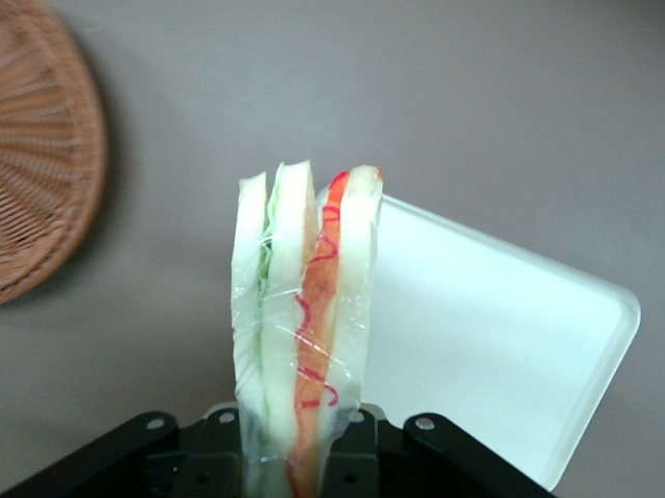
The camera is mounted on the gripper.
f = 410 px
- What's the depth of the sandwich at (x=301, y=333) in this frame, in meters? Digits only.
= 0.115
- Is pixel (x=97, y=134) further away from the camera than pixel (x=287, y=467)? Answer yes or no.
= Yes.
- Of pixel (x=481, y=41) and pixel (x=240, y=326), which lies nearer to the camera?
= pixel (x=240, y=326)
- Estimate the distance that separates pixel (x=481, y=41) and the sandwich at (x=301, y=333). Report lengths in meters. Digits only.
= 0.387
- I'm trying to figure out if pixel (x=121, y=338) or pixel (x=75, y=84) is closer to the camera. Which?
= pixel (x=75, y=84)
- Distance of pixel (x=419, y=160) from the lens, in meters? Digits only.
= 0.404
